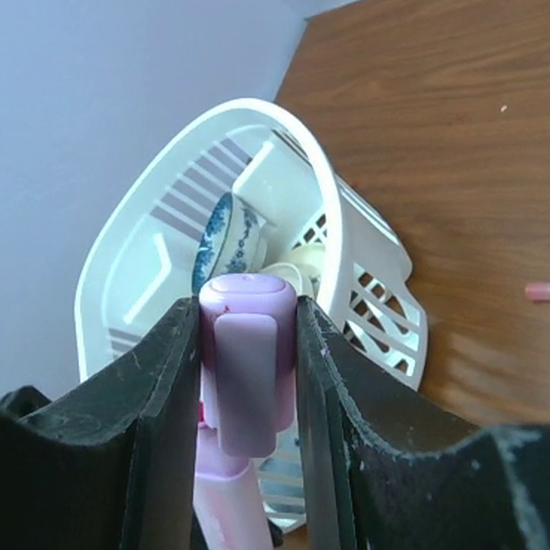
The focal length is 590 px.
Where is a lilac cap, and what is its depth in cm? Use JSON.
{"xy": [247, 321], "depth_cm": 13.2}
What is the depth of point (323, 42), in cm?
83.2
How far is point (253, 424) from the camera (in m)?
0.14
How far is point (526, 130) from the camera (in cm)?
51.0
